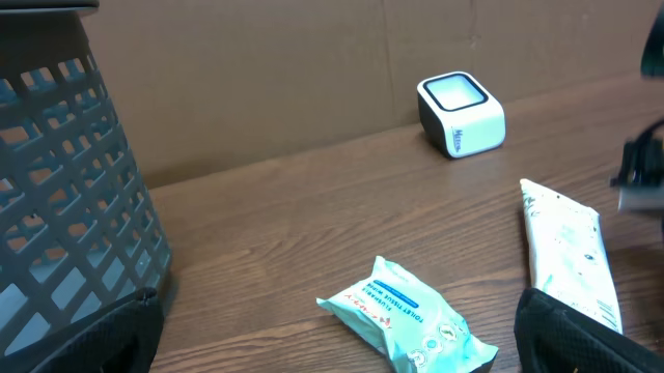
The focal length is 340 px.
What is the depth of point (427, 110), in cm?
49.8
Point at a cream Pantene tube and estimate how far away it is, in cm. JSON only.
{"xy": [571, 274], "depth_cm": 23.5}
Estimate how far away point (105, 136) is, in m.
0.271
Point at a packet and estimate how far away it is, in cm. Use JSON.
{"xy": [395, 311], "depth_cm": 24.8}
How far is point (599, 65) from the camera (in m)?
0.607
